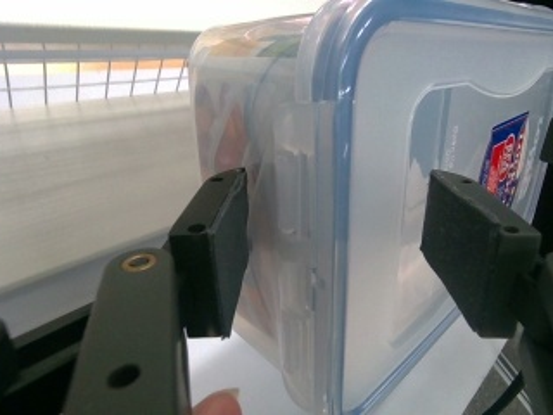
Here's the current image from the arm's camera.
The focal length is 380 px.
The camera is separated from the point at column 18, row 370 by 6.5 cm.
The camera is separated from the point at column 151, row 113 by 40.1 cm.
The camera is separated from the point at column 139, row 182 by 34.5 cm.
The camera is separated from the point at column 128, row 220 by 31.9 cm.
The camera is separated from the point at column 291, row 153 by 9.1 cm.
The camera is separated from the point at column 289, row 187 by 9.5 cm.
